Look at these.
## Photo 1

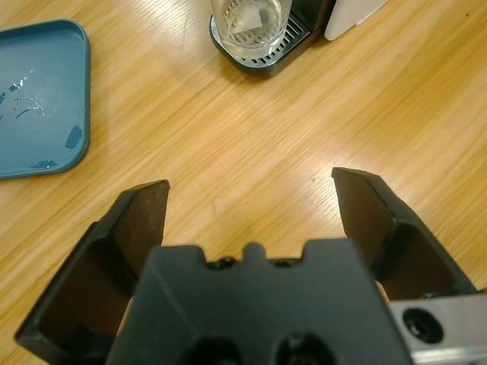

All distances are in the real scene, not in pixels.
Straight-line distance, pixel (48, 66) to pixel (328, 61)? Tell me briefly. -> ~300 millimeters
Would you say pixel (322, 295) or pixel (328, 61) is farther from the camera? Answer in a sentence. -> It would be pixel (328, 61).
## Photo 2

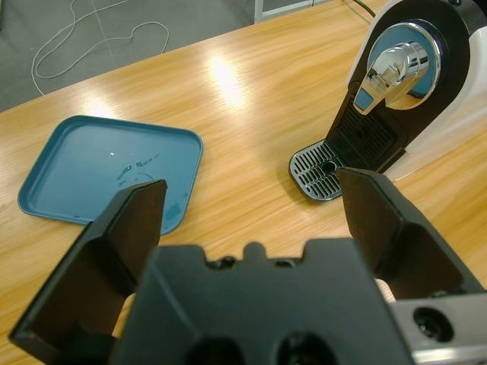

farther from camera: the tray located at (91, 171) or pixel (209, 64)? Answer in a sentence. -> Pixel (209, 64) is more distant.
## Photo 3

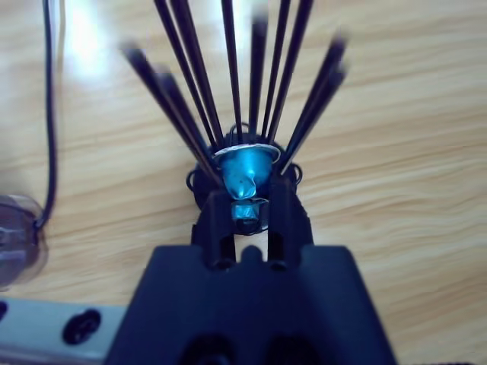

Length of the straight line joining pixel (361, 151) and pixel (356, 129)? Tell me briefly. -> roughly 26 millimeters
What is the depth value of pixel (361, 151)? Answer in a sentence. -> It's 252 millimeters away.
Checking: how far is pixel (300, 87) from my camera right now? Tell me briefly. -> Approximately 262 millimeters.
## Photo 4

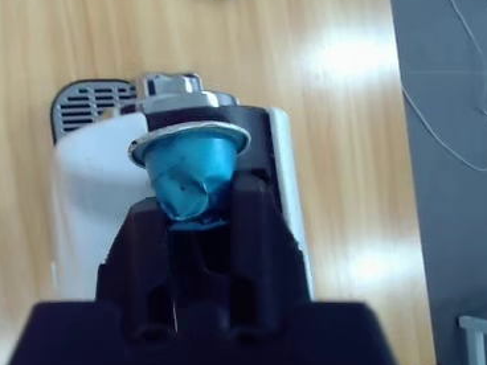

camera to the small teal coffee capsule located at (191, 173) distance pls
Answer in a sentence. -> That's 105 millimeters.
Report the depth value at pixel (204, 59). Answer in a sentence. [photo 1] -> It's 240 millimeters away.
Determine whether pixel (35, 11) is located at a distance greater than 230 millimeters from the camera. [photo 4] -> Yes
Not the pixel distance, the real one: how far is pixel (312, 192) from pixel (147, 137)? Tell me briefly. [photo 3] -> Just about 191 millimeters.
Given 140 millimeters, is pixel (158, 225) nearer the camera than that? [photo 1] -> Yes
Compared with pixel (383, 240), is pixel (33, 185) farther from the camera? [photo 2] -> Yes
